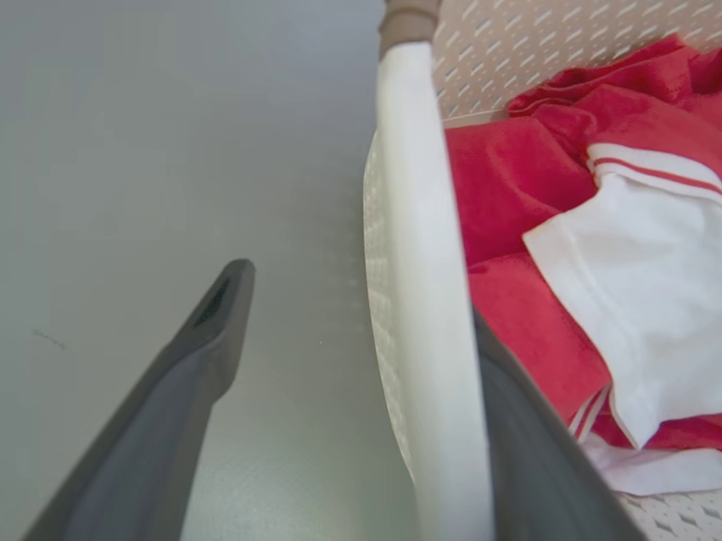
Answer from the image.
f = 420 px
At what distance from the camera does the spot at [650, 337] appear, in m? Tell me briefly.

In camera coordinates, the spot at [650, 337] has a depth of 0.169 m.

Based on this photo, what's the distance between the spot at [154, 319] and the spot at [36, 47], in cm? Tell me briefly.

The estimated distance from the spot at [36, 47] to the spot at [154, 319] is 15.5 cm.

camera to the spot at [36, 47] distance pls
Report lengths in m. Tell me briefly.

The spot at [36, 47] lies at roughly 0.190 m from the camera.

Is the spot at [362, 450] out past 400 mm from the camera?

nope

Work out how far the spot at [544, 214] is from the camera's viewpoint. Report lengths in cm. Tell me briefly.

Relative to the camera, the spot at [544, 214] sits at a depth of 16.5 cm.

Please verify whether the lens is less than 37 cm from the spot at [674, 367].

yep

